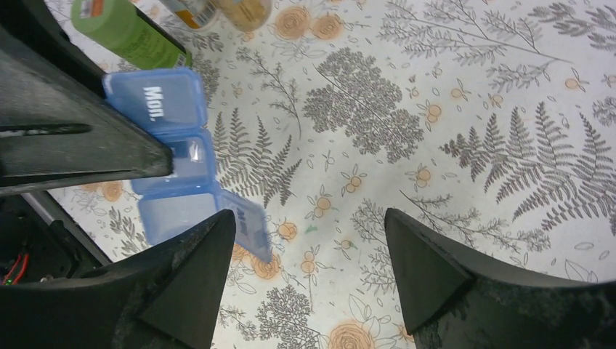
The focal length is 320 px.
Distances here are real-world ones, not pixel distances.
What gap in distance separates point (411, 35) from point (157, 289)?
12.17 inches

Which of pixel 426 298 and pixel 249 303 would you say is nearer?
pixel 426 298

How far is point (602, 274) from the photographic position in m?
0.234

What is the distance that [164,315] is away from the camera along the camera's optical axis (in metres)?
0.081

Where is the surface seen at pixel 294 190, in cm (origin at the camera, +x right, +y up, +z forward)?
(-1.6, -1.2, 31.0)

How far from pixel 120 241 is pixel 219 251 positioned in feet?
0.971

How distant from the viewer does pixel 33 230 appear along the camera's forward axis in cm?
38.4

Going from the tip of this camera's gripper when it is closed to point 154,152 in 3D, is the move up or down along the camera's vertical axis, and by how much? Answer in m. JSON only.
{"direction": "up", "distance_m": 0.030}

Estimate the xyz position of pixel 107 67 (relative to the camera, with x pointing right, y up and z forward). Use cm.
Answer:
(-26.4, 14.4, 40.4)

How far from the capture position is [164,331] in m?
0.081

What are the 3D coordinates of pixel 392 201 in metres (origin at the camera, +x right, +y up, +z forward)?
(0.074, -0.021, 0.283)

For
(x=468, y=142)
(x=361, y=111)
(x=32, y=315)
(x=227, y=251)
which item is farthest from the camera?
(x=361, y=111)

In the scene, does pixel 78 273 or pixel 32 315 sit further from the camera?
pixel 78 273

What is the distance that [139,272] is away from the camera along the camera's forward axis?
0.248 feet

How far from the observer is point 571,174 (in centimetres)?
24.9

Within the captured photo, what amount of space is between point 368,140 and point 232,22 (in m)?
0.201

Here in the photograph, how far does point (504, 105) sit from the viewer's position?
0.884 feet

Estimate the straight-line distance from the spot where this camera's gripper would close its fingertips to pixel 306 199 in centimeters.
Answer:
15.6

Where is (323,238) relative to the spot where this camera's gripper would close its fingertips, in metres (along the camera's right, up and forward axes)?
(0.013, -0.039, 0.146)

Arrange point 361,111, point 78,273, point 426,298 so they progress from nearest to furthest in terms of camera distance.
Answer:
point 426,298
point 361,111
point 78,273

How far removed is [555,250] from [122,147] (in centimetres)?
30.3

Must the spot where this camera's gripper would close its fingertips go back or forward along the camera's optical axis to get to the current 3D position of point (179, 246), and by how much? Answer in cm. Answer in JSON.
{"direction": "back", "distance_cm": 5.1}

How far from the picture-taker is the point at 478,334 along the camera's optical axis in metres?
0.068

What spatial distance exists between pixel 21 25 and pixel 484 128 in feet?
1.024

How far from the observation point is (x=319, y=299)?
288 millimetres

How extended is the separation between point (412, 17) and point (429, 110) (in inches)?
3.84

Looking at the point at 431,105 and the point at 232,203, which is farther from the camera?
the point at 431,105
